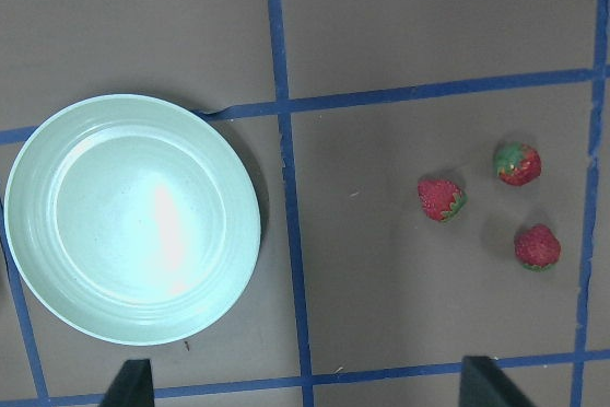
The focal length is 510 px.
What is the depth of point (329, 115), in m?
0.392
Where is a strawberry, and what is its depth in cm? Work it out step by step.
Pixel: (443, 197)
Edges: (421, 200), (466, 200)
Apparent size = 466 − 421 = 45 px
Real size ≈ 3.4 cm
Depth = focal length × real size ÷ apparent size = 510 × 3.4 ÷ 45 = 38.5 cm
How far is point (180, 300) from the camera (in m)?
0.424
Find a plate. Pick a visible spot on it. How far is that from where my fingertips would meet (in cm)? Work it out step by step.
Where the fingertips would meet: at (305, 369), depth ≈ 15.9 cm
Plate: at (132, 216), depth ≈ 41.0 cm
Forward = object depth − fingertip depth = 41.0 − 15.9 = 25.1 cm
Right of the fingertips ≈ -12.0 cm
Down from the fingertips ≈ -6.2 cm
Straight-line distance = √(forward² + right² + down²) = √(25.1² + (-12.0)² + (-6.2)²) = 28.5 cm
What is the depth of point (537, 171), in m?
0.380
